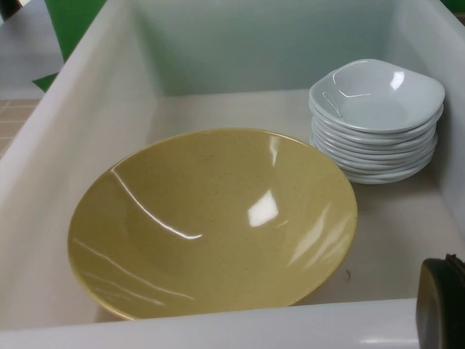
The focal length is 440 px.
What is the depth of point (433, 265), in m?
0.109
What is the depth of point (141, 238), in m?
0.376
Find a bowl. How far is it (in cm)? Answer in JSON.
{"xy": [213, 223], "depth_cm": 41.3}
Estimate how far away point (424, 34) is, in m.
0.521
